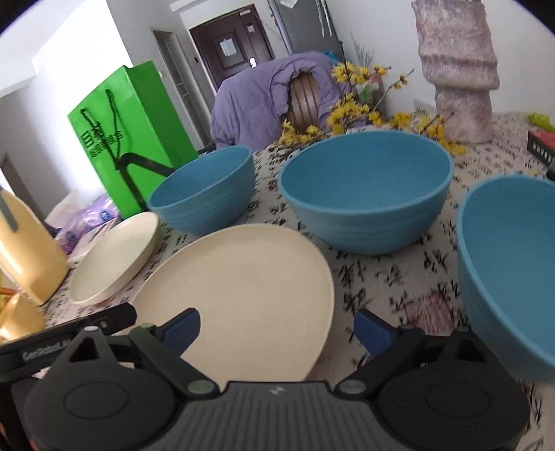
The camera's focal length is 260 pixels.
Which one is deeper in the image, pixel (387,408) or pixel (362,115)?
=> pixel (362,115)
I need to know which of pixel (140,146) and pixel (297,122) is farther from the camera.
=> pixel (297,122)
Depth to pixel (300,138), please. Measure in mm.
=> 353
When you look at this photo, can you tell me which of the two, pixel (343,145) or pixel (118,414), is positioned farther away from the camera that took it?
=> pixel (343,145)
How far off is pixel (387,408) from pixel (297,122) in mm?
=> 991
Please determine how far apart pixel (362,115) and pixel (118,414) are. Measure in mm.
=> 366
